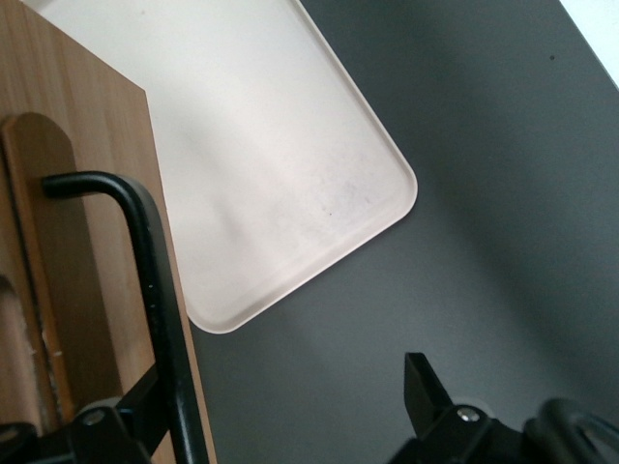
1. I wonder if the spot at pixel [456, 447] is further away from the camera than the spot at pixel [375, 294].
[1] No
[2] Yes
1
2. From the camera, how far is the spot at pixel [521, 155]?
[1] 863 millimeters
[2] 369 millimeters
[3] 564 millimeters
2
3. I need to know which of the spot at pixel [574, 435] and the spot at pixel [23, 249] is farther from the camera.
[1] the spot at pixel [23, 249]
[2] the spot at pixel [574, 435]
1
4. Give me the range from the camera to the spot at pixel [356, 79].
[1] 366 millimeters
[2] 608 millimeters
1
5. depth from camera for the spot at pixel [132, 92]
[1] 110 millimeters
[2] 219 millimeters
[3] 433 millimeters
2
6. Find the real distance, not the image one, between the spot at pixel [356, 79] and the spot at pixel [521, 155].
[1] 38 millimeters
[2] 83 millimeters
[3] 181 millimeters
3
